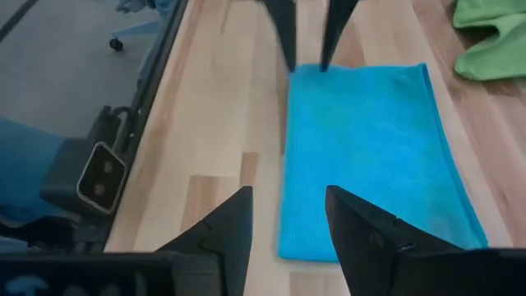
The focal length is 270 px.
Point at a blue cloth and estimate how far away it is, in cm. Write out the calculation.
Position in the image: (367, 147)
Endpoints: (285, 163), (453, 162)
Size in the image = √((453 − 285)² + (163 − 162)²) = 168 px
Real size ≈ 15.1 cm
Distance from the camera = focal length × real size ÷ size in the image = 270 × 15.1 ÷ 168 = 24.3 cm
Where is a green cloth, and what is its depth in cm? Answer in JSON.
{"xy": [494, 60], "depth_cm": 30.4}
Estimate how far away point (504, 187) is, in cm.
23.4
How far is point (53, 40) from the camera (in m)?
1.368
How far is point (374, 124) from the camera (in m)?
0.260
